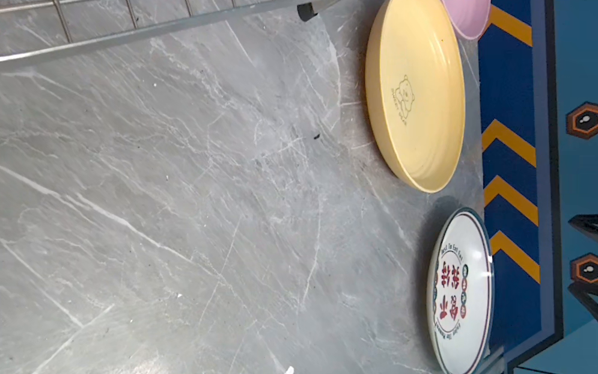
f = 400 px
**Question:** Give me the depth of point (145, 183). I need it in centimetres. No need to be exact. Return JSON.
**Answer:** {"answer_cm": 23}

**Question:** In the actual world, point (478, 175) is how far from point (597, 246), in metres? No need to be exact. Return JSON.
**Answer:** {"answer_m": 0.18}

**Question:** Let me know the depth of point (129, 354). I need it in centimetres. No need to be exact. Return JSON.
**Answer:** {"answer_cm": 21}

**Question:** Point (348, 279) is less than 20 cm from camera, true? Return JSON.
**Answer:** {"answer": false}

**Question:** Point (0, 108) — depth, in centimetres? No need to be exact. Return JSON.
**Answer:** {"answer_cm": 17}

